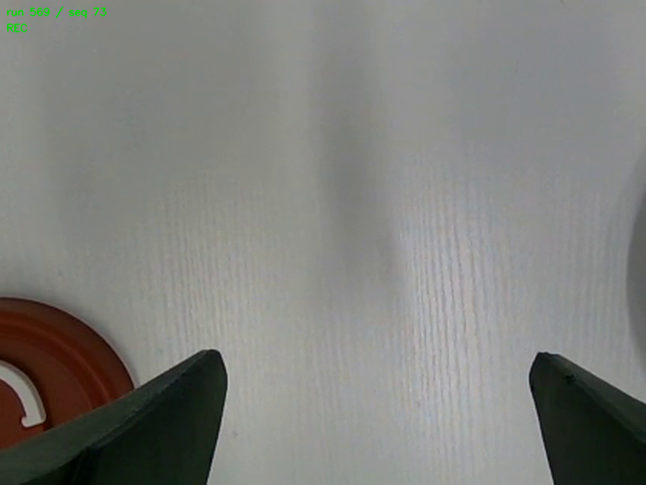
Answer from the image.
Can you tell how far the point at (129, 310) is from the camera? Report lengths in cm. 28.8
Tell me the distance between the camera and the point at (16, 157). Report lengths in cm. 28.2
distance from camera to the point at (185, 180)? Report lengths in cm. 28.1
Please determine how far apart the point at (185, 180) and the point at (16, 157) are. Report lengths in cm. 7.4
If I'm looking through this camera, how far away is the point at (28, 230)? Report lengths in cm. 28.5
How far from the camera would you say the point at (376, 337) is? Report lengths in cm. 28.6
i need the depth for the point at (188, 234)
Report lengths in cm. 28.4
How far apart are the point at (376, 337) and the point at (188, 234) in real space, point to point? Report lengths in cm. 10.0
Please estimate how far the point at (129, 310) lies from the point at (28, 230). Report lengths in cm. 5.6
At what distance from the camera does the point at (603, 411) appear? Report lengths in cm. 9.7
